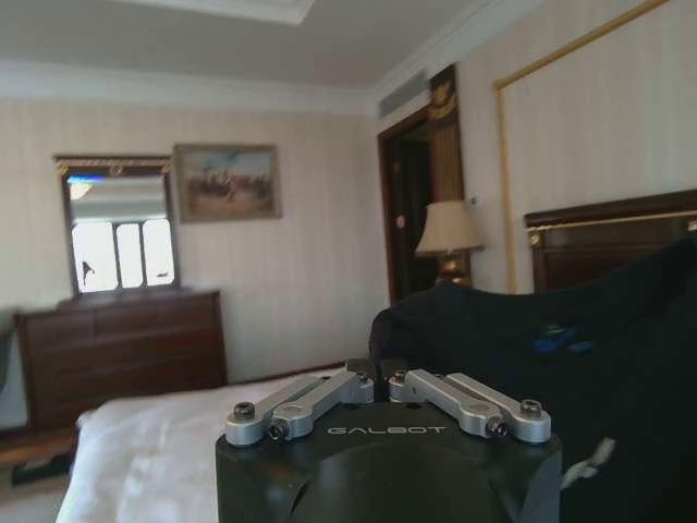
- spatial distance the T-shirt near (565, 360) to pixel (539, 52): 2.44 meters
- the T-shirt near (565, 360) distance from lens: 0.28 meters
- more distant of pixel (239, 252) / pixel (539, 52): pixel (239, 252)
- farther from camera (pixel (338, 132) vs pixel (138, 235)): pixel (338, 132)
- pixel (166, 217) depth value: 3.17 meters
- pixel (77, 271) depth estimate: 2.94 meters
- depth reading for pixel (171, 333): 2.77 meters
